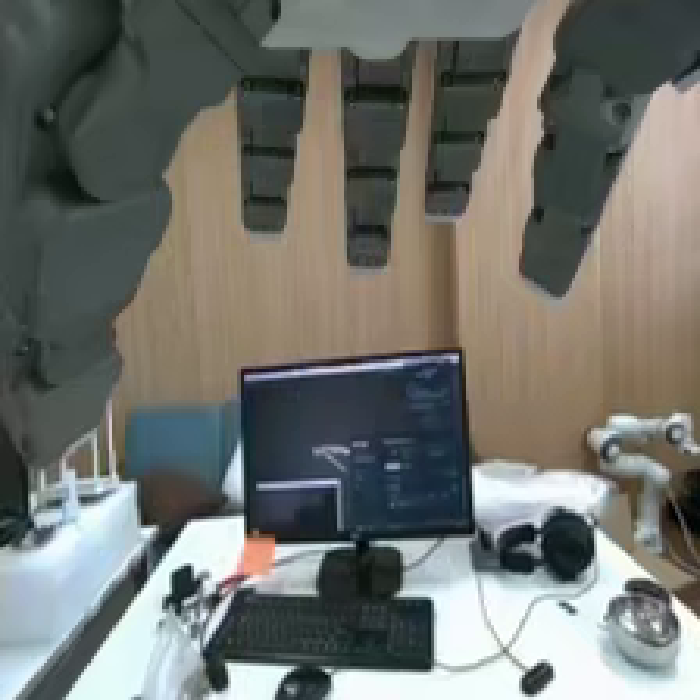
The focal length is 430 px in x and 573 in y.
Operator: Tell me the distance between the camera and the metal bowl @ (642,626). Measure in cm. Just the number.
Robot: 74.3
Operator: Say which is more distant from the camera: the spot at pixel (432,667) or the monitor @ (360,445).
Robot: monitor @ (360,445)
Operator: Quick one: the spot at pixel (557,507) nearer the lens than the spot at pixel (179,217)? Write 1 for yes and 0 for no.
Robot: 1
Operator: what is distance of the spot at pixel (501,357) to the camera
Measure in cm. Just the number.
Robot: 249.5
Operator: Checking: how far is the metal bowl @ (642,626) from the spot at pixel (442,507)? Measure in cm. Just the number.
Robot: 39.5
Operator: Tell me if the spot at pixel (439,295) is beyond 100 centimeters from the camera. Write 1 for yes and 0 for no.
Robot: 1
